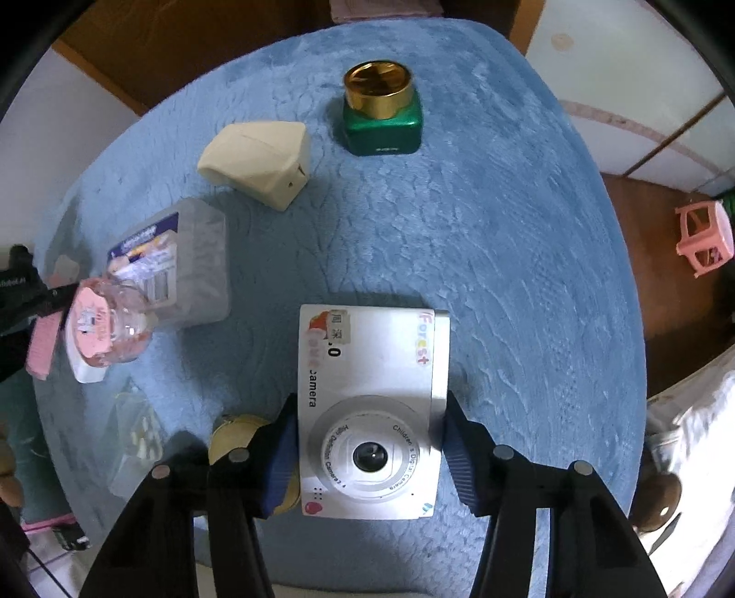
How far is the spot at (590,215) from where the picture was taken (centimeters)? I'd estimate 11.2 cm.
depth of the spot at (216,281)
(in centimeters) 11.8 cm or so.
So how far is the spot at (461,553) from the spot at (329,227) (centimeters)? Looks like 18.6 cm.
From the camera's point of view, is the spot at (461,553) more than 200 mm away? Nope.
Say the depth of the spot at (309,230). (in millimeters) The spot at (309,230) sits about 126 mm away.
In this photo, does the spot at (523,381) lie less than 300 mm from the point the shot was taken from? Yep.
